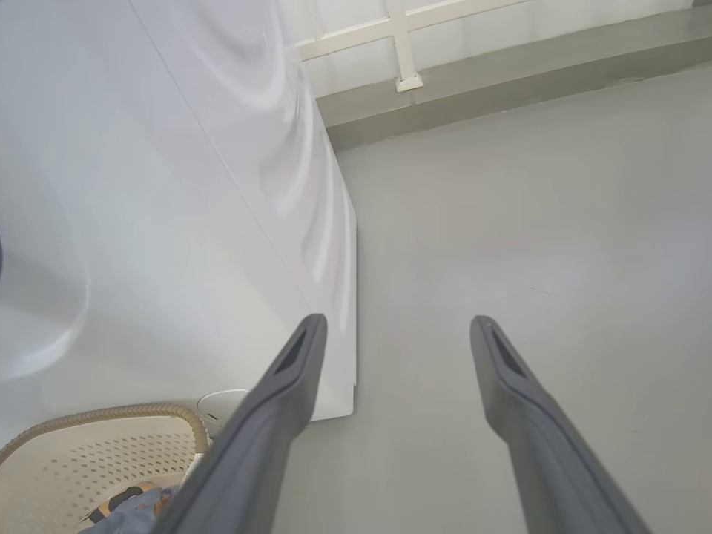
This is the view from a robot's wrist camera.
**Question:** How much further from the lens than the surface at (x=186, y=368) is the surface at (x=305, y=134)?
**Answer:** around 11.3 cm

**Question:** Estimate the distance between the camera and the surface at (x=201, y=360).
**Answer:** around 33.9 cm

**Question:** What distance is the low kerb at (x=506, y=82) from the camera at?
**Answer:** around 81.2 cm

**Question:** I'd like the distance from the camera to the surface at (x=317, y=351).
**Answer:** around 9.2 cm

